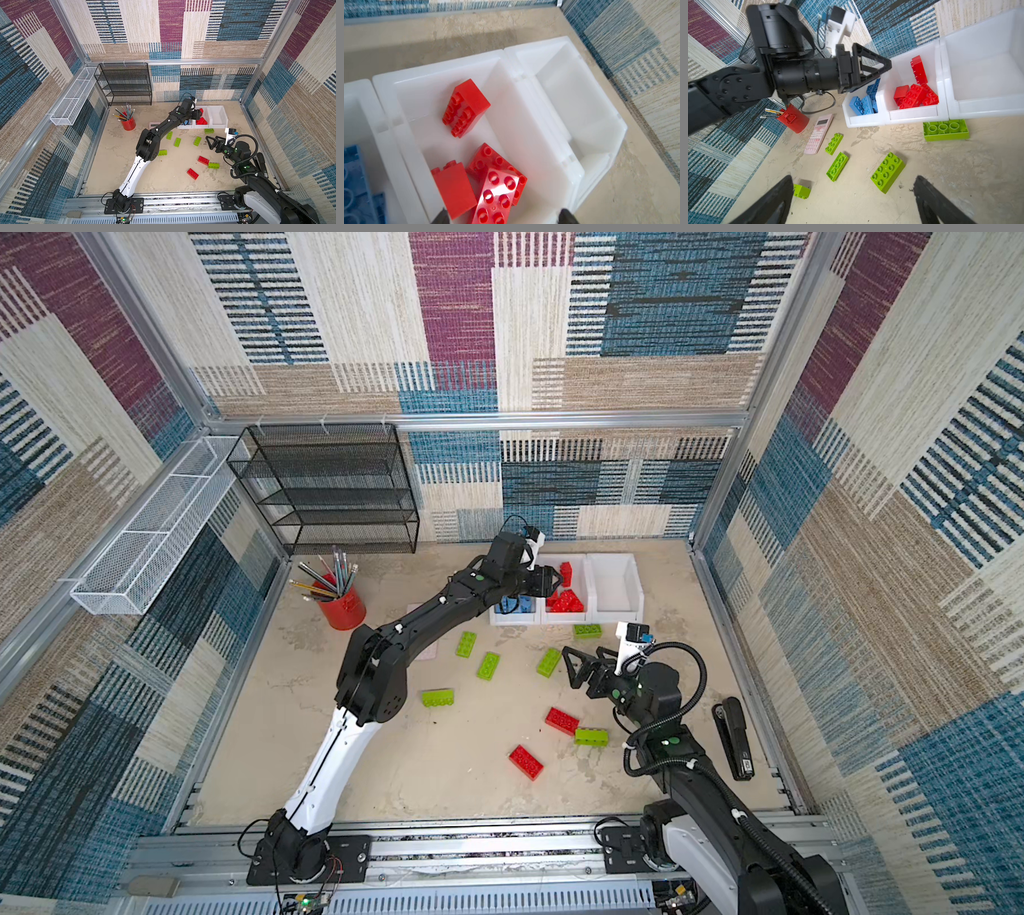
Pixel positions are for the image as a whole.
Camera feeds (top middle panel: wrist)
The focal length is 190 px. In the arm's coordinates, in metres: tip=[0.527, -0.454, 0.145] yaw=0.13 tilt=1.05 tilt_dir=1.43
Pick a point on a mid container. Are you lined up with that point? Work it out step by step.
Mid container: pixel (525, 133)
Spot straight below the gripper: (450, 222)
Error right in the image ≈ 0.054 m
Error up in the image ≈ 0.075 m
Image right, in the arm's axes = (cos(yaw), sin(yaw)) = (cos(0.13), sin(0.13)) = (0.992, 0.130)
Image up, in the arm's axes = (-sin(yaw), cos(yaw)) = (-0.130, 0.992)
Move = error right × image right + error up × image up = 0.054 × (0.992, 0.130) + 0.075 × (-0.130, 0.992) = (0.044, 0.081) m
New position = tip + move = (0.527, -0.454) + (0.044, 0.081) = (0.571, -0.373) m
Length of the move = √(0.044² + 0.081²) = 0.092 m
Lined up (within 0.02 m)? 0.092 ≥ 0.02, so no
